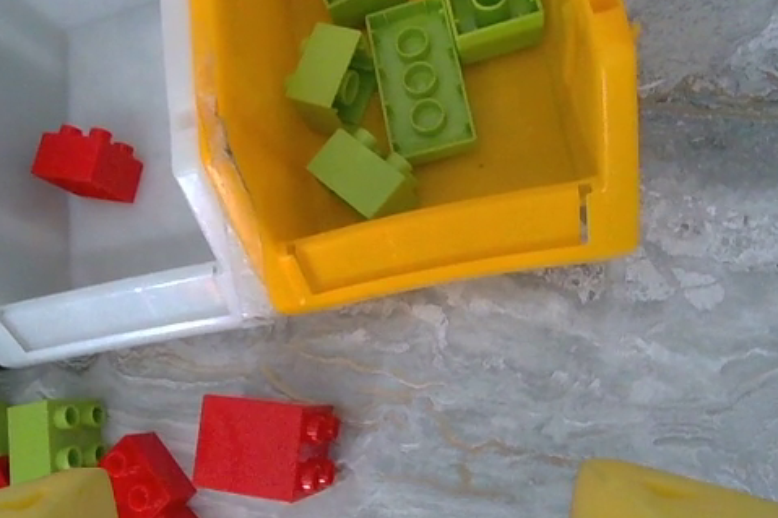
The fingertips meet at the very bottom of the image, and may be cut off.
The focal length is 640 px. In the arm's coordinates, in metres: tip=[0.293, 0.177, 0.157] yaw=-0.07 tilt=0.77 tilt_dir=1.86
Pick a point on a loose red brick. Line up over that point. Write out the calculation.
Loose red brick: at (267, 445)
Spot straight below the gripper: (476, 455)
Offset right in the picture ≈ -0.064 m
Offset up in the picture ≈ 0.005 m
Picture right, in the arm's axes = (cos(yaw), sin(yaw)) = (cos(-0.07), sin(-0.07)) = (0.998, -0.070)
Picture up, in the arm's axes = (-sin(yaw), cos(yaw)) = (0.070, 0.998)
Move = offset right × picture right + offset up × picture up = -0.064 × (0.998, -0.070) + 0.005 × (0.070, 0.998) = (-0.064, 0.009) m
Target = tip + move = (0.293, 0.177) + (-0.064, 0.009) = (0.229, 0.186) m
Length of the move = √((-0.064)² + 0.009²) = 0.065 m
Lined up before moving (within 0.02 m)? 0.065 ≥ 0.02, so no
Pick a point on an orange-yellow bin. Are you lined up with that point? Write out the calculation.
Orange-yellow bin: at (431, 263)
Spot straight below the gripper: (476, 455)
Offset right in the picture ≈ -0.004 m
Offset up in the picture ≈ 0.061 m
Picture right, in the arm's axes = (cos(yaw), sin(yaw)) = (cos(-0.07), sin(-0.07)) = (0.998, -0.070)
Picture up, in the arm's axes = (-sin(yaw), cos(yaw)) = (0.070, 0.998)
Move = offset right × picture right + offset up × picture up = -0.004 × (0.998, -0.070) + 0.061 × (0.070, 0.998) = (0.000, 0.061) m
Target = tip + move = (0.293, 0.177) + (0.000, 0.061) = (0.293, 0.238) m
Length of the move = √(0.000² + 0.061²) = 0.061 m
Lined up (within 0.02 m)? 0.061 ≥ 0.02, so no
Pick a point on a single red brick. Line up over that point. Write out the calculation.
Single red brick: at (88, 164)
Spot straight below the gripper: (476, 455)
Offset right in the picture ≈ -0.142 m
Offset up in the picture ≈ 0.116 m
Picture right, in the arm's axes = (cos(yaw), sin(yaw)) = (cos(-0.07), sin(-0.07)) = (0.998, -0.070)
Picture up, in the arm's axes = (-sin(yaw), cos(yaw)) = (0.070, 0.998)
Move = offset right × picture right + offset up × picture up = -0.142 × (0.998, -0.070) + 0.116 × (0.070, 0.998) = (-0.134, 0.126) m
Target = tip + move = (0.293, 0.177) + (-0.134, 0.126) = (0.159, 0.303) m
Length of the move = √((-0.134)² + 0.126²) = 0.184 m
Lined up before moving (within 0.02 m)? 0.184 ≥ 0.02, so no
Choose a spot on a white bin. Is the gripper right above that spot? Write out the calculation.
White bin: at (57, 306)
Spot straight below the gripper: (476, 455)
Offset right in the picture ≈ -0.142 m
Offset up in the picture ≈ 0.056 m
Picture right, in the arm's axes = (cos(yaw), sin(yaw)) = (cos(-0.07), sin(-0.07)) = (0.998, -0.070)
Picture up, in the arm's axes = (-sin(yaw), cos(yaw)) = (0.070, 0.998)
Move = offset right × picture right + offset up × picture up = -0.142 × (0.998, -0.070) + 0.056 × (0.070, 0.998) = (-0.138, 0.066) m
Target = tip + move = (0.293, 0.177) + (-0.138, 0.066) = (0.155, 0.243) m
Length of the move = √((-0.138)² + 0.066²) = 0.153 m
Lined up (within 0.02 m)? 0.153 ≥ 0.02, so no
